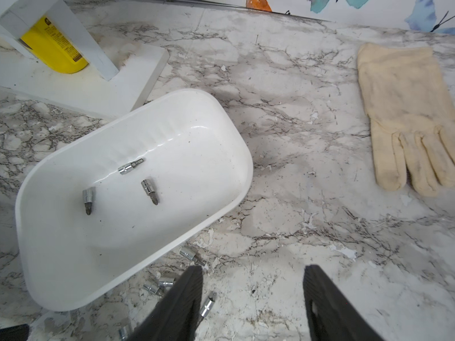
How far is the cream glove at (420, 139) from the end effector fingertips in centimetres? 31.9 centimeters
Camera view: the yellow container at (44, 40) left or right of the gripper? Left
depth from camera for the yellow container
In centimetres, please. 27.3 centimeters
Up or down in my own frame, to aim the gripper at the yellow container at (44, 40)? Up
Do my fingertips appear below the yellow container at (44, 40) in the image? Yes
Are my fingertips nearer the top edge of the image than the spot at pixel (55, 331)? Yes
